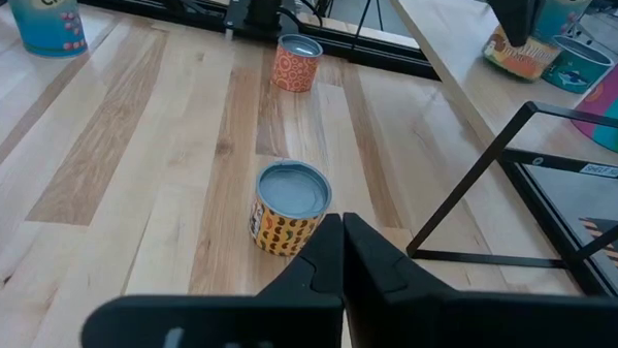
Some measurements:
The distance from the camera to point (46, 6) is 371 millimeters.
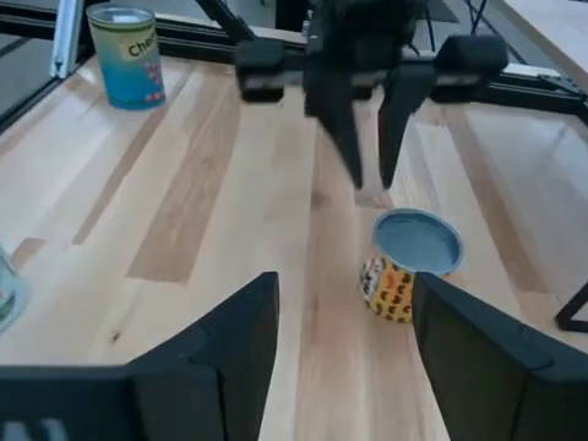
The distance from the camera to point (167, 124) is 461 millimeters.
